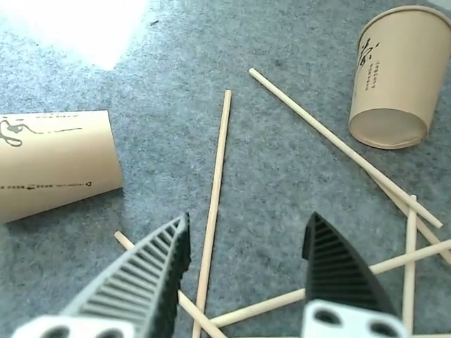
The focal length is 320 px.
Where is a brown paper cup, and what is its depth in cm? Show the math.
Pixel: (60, 161)
Opposite edges: (58, 112), (61, 204)
Apparent size = sqrt((61 - 58)**2 + (204 - 112)**2) = 92 px
True size ~ 5.2 cm
Distance = focal length * true size / apparent size = 320 * 5.2 / 92 = 18.1 cm
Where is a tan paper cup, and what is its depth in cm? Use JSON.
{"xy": [404, 44], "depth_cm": 19.9}
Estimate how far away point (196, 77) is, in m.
0.239
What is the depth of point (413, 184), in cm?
21.9
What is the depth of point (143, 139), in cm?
21.6
